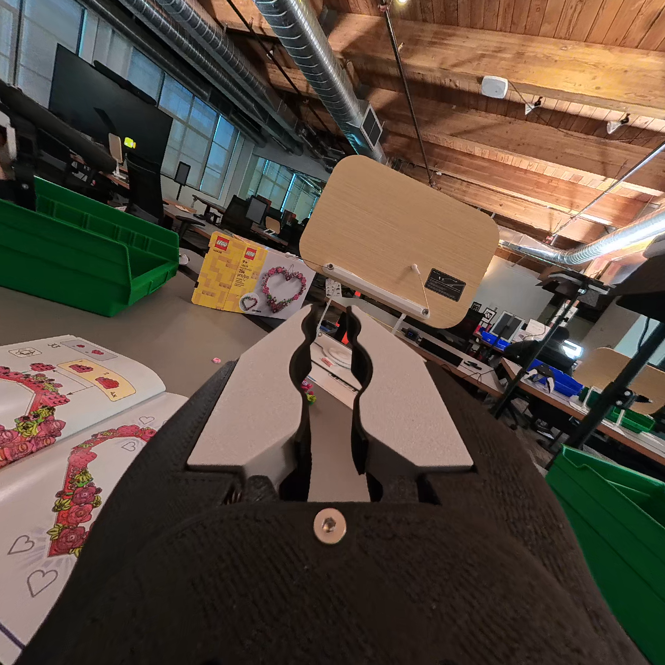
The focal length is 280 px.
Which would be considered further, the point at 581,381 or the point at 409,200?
the point at 581,381

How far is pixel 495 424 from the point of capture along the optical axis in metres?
0.073

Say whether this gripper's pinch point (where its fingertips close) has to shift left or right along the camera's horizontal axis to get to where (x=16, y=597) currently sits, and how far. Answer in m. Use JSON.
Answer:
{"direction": "left", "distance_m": 0.143}

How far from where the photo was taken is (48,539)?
0.147 m

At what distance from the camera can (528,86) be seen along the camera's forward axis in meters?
2.634

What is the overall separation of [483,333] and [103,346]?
415.5 centimetres

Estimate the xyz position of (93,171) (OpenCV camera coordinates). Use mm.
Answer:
(-2408, -1617, 2810)

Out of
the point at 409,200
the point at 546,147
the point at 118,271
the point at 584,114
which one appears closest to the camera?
the point at 118,271

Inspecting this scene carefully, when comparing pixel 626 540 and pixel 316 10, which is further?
pixel 316 10

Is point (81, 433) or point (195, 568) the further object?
point (81, 433)

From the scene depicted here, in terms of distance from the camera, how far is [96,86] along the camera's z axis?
4312mm

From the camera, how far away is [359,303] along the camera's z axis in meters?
2.281

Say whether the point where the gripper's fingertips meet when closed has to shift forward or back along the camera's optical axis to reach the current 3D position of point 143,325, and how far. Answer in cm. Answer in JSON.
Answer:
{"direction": "forward", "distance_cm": 23.0}

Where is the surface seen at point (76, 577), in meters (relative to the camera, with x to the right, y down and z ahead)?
(-0.043, 0.042, 0.047)

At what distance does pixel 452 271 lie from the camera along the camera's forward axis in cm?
52.6

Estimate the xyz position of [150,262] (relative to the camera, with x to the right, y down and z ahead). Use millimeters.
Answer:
(-330, -128, 507)

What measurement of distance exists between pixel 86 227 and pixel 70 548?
0.519m

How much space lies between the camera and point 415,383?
8.6 cm

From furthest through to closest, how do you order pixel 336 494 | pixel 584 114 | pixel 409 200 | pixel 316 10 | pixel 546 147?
1. pixel 546 147
2. pixel 316 10
3. pixel 584 114
4. pixel 409 200
5. pixel 336 494

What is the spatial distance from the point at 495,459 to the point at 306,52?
4.059 metres

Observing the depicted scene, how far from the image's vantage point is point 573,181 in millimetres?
4385

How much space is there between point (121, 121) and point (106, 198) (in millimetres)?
2933

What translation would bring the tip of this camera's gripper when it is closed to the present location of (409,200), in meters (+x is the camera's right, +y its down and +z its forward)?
(0.145, -0.236, 0.373)

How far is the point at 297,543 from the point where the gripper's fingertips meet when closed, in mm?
117

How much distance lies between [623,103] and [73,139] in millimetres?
3863

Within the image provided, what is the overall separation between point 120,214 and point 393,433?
0.601 metres

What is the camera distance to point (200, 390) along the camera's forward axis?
0.280 ft
